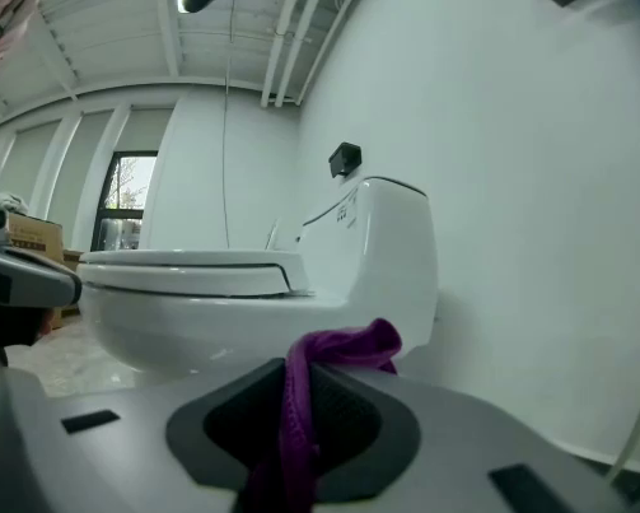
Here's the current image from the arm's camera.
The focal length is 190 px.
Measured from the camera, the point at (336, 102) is 119 cm away.
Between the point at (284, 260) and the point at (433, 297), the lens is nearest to the point at (284, 260).
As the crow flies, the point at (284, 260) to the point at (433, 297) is 27 cm.
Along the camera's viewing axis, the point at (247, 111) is 190 cm out.
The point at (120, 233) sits 147 cm from the camera.
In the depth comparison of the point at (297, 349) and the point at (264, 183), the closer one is the point at (297, 349).
